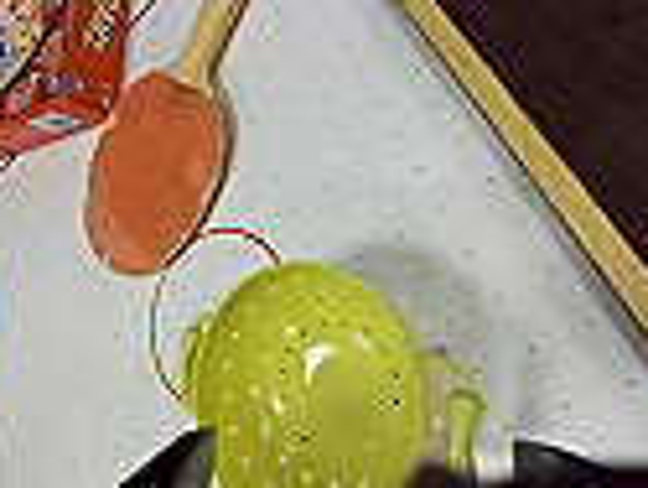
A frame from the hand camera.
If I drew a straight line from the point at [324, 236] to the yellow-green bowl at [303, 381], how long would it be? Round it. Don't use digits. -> Eight centimetres.
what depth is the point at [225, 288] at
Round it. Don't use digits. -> Thirty centimetres.
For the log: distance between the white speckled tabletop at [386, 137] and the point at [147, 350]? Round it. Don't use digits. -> Twenty-two centimetres.
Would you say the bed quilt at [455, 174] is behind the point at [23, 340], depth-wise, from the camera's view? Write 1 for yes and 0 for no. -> Not visible.
